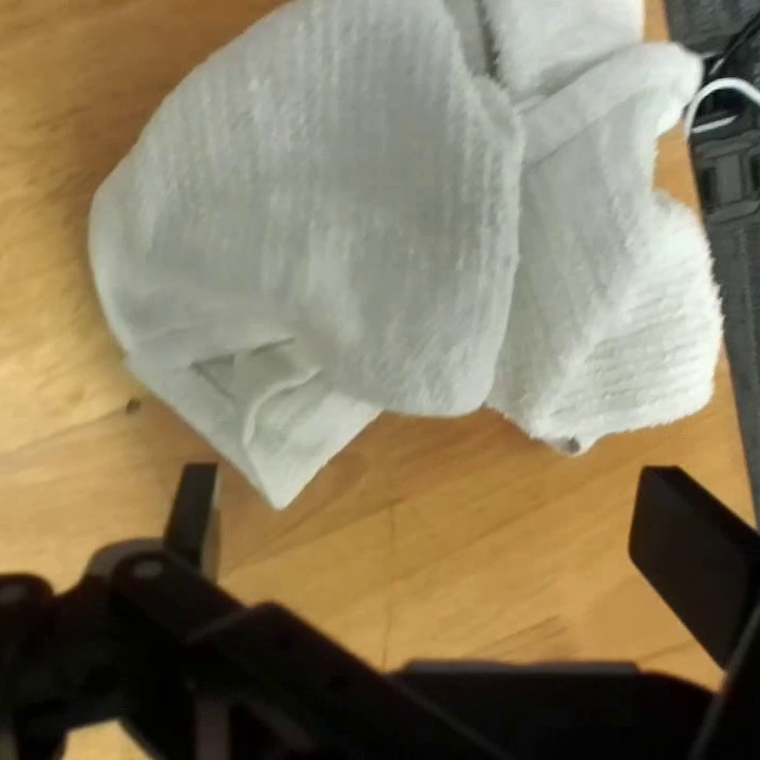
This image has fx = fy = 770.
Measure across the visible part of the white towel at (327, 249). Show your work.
True span ≈ 18.3 cm
Edges: (93, 269), (693, 219)
Apparent span = √((693 − 93)² + (269 − 219)²) = 602 px
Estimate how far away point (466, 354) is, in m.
0.214
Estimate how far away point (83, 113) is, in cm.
24.4
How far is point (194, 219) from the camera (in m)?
0.230
